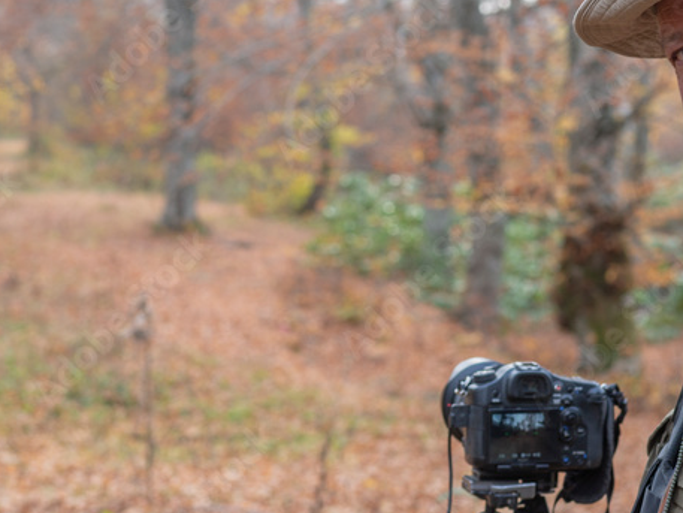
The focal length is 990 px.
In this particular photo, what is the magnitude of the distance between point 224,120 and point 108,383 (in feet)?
37.8

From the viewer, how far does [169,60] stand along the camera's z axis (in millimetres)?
15405

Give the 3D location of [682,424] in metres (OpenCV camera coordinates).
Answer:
(0.51, 0.25, 1.53)

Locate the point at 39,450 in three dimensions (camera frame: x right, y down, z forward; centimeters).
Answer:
(-232, 149, 741)

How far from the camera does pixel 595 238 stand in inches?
374

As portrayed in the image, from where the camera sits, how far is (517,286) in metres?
13.7

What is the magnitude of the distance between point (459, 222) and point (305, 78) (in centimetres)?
492

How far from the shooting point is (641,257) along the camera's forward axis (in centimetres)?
971

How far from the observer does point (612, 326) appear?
9.39m

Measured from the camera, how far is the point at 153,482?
6760 millimetres

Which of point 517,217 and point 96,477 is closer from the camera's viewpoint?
point 96,477

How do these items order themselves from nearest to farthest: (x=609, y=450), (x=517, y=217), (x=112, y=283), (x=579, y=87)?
1. (x=609, y=450)
2. (x=579, y=87)
3. (x=112, y=283)
4. (x=517, y=217)

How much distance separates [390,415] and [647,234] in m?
4.34

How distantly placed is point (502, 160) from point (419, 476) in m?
3.74

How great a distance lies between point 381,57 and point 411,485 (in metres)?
3.98

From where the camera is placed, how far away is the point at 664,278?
9.31 m

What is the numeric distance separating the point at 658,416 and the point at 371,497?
2.99 m

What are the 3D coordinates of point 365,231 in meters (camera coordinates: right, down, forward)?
(0.36, -0.39, 15.62)

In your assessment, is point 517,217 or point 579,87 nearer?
point 579,87

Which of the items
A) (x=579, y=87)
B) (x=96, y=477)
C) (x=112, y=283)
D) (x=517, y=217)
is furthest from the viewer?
(x=517, y=217)

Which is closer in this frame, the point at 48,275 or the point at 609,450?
the point at 609,450

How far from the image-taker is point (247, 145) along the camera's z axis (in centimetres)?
1048

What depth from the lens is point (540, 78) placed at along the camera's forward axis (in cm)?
966
